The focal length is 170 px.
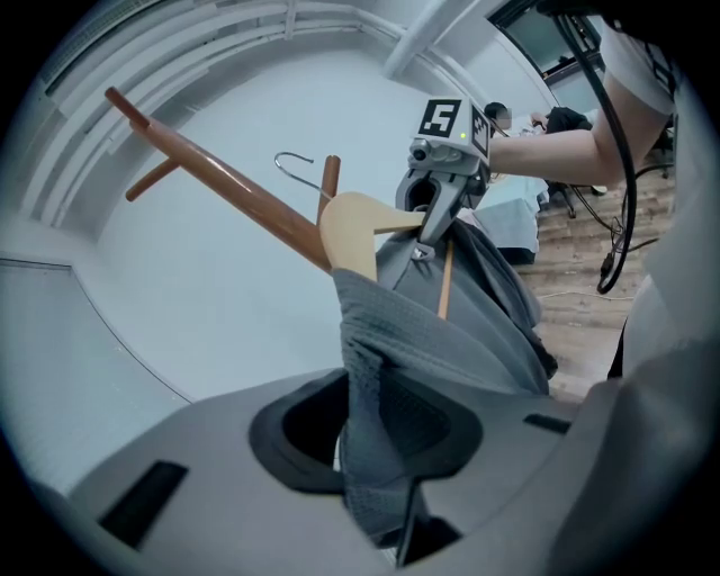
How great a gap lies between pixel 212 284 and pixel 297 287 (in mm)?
340

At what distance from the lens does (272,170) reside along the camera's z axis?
0.572 metres

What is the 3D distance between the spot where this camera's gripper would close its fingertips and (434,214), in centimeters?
18.1

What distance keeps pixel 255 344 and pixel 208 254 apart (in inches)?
15.82

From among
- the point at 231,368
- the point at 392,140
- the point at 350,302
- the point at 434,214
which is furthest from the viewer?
the point at 392,140

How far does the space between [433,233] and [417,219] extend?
2.5 cm

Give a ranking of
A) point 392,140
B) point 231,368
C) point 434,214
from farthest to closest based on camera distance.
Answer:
point 392,140 → point 231,368 → point 434,214

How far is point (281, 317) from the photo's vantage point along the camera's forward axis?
64.3 cm

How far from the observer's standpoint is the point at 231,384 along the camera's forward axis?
0.491 metres

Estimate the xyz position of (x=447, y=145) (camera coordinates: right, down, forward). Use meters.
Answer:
(0.104, -0.173, 0.156)

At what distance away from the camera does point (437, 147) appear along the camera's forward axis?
0.168 metres

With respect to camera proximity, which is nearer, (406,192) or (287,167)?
(406,192)

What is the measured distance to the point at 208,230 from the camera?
51.6 cm

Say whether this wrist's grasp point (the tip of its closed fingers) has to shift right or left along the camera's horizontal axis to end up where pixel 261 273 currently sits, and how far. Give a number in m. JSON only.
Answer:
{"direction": "left", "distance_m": 0.399}

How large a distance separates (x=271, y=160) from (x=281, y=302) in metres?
0.604

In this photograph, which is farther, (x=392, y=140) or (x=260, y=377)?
(x=392, y=140)

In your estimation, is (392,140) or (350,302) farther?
(392,140)

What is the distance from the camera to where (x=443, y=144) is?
6.18 inches

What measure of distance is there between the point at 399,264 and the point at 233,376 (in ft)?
2.352

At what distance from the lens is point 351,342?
0.114 metres

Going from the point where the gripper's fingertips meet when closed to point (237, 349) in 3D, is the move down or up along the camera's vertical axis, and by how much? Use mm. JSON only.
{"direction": "down", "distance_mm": 187}

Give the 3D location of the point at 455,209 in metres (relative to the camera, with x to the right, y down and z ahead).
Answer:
(0.118, -0.099, 0.187)

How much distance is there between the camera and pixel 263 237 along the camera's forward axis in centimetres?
60.6

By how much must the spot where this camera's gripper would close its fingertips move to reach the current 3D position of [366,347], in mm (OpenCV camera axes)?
(-5, -13, 3)

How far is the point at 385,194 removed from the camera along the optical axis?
2.541 ft

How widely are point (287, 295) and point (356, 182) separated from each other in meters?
0.591

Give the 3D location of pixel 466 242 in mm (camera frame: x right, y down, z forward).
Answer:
(161, -70, 232)
